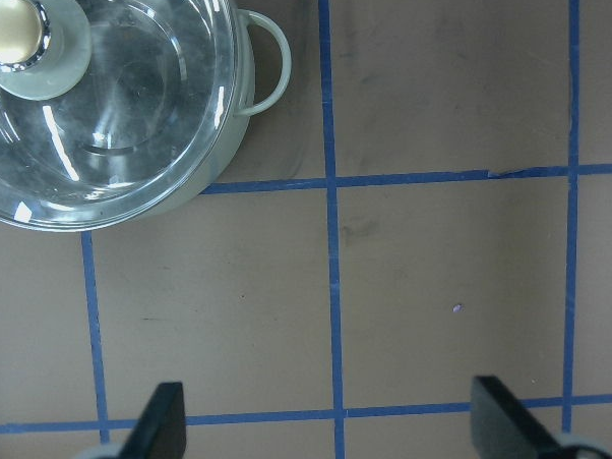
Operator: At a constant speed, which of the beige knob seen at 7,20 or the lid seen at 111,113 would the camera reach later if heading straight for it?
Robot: the lid
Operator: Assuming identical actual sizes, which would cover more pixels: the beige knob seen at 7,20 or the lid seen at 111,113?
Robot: the beige knob
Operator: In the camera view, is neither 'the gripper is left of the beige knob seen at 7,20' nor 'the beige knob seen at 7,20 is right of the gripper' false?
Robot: no
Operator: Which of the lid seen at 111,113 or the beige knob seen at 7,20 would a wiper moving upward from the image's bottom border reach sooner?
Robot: the lid
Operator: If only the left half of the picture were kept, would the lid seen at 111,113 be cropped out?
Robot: no
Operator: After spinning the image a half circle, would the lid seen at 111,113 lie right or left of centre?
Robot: right
